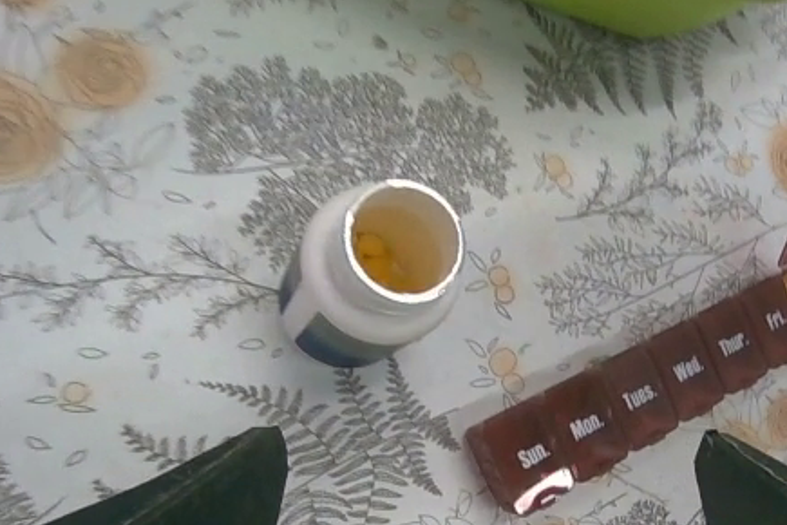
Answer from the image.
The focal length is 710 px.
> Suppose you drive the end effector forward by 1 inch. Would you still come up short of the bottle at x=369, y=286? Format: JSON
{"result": true}
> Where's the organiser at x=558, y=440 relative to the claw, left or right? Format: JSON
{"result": "right"}
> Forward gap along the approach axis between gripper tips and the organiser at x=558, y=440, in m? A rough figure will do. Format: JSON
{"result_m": 0.07}
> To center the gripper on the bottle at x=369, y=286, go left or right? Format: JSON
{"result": "left"}
